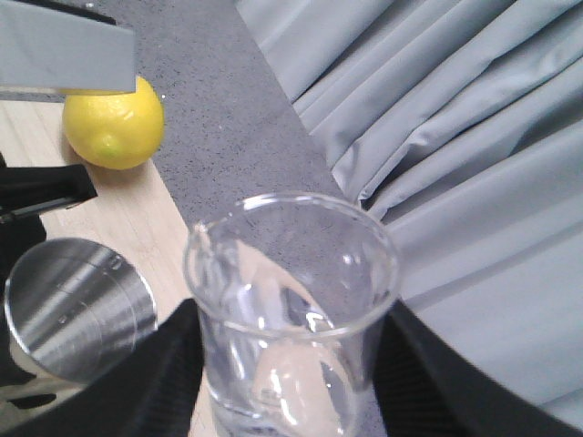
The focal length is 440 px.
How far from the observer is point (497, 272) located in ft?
1.95

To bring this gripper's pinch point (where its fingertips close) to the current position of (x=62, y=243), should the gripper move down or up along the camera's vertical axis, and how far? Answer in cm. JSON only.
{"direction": "up", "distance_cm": 2.1}

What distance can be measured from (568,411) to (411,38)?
0.50m

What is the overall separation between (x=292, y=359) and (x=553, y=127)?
533 mm

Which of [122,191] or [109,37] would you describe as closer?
[109,37]

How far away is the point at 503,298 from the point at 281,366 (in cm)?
56.9

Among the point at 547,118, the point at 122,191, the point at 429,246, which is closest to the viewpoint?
the point at 122,191

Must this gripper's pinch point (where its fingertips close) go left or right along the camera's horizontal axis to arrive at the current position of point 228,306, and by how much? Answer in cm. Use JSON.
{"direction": "left", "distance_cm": 1.9}

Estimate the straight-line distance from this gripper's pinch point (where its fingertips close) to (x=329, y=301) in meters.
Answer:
0.02

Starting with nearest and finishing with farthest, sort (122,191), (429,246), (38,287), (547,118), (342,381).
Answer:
(342,381) < (38,287) < (122,191) < (547,118) < (429,246)

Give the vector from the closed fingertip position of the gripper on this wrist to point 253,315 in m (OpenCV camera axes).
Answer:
(-0.013, -0.001, 0.012)

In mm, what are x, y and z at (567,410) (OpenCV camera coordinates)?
(336, 248, 553)

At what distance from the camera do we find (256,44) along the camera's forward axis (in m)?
0.70

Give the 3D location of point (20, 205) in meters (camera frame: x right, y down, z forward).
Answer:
(-0.120, -0.002, 0.197)

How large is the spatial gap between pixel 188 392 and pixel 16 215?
0.13 meters

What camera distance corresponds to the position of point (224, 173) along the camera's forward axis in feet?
1.55

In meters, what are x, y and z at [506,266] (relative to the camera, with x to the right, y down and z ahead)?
(0.277, 0.075, 0.588)

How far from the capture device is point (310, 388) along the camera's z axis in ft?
0.34

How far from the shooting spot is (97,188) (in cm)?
31.9

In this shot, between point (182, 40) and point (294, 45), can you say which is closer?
point (182, 40)

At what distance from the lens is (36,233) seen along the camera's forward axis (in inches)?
6.99

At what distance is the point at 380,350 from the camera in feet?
0.35

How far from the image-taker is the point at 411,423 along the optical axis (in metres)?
0.09

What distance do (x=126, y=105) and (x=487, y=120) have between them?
0.42 metres

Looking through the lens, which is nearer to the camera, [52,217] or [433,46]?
[52,217]

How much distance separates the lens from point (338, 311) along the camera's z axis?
0.436ft

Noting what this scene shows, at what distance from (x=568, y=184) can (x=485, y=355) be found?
237mm
